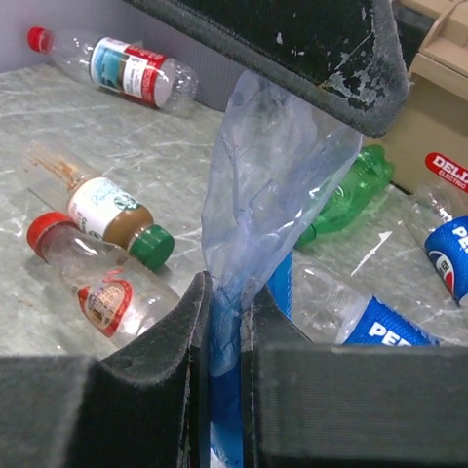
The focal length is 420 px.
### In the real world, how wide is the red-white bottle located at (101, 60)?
around 6.0 centimetres

